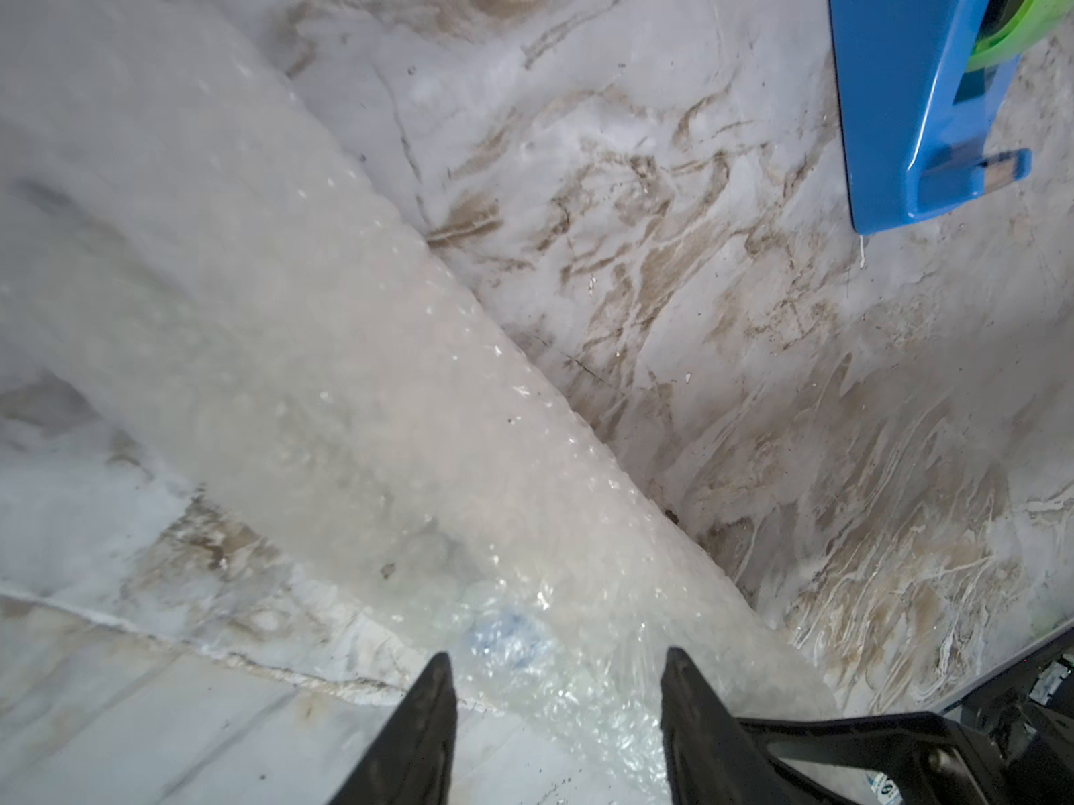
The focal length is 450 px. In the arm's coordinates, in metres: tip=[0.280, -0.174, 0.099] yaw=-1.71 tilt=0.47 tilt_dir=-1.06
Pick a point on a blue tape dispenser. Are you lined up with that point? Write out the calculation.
Blue tape dispenser: pixel (917, 117)
Where the gripper would land: (515, 596)
Offset right in the image ~ 0.173 m
Offset up in the image ~ 0.141 m
Image right, in the arm's axes = (cos(yaw), sin(yaw)) = (cos(-1.71), sin(-1.71)) = (-0.139, -0.990)
Image up, in the arm's axes = (-sin(yaw), cos(yaw)) = (0.990, -0.139)
Move = offset right * image right + offset up * image up = 0.173 * (-0.139, -0.990) + 0.141 * (0.990, -0.139) = (0.116, -0.191) m
Target = tip + move = (0.280, -0.174) + (0.116, -0.191) = (0.396, -0.365) m
Distance to move = sqrt(0.116**2 + (-0.191)**2) = 0.223 m
Lined up (within 0.02 m)? 0.223 >= 0.02, so no
